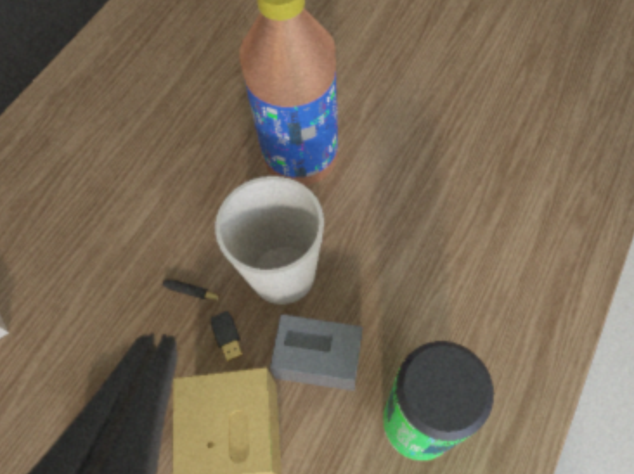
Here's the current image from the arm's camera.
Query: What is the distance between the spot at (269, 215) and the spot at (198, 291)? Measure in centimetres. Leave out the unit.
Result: 8.7
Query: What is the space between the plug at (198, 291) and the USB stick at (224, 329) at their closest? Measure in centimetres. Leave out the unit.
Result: 1.2
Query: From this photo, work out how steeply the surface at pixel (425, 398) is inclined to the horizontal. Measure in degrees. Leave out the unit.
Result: 0
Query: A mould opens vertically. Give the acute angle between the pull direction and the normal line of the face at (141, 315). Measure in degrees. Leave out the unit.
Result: 0
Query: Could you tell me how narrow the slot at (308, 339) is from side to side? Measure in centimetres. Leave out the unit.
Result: 1.3
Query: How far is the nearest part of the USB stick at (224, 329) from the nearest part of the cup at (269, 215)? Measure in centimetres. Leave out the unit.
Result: 2.7
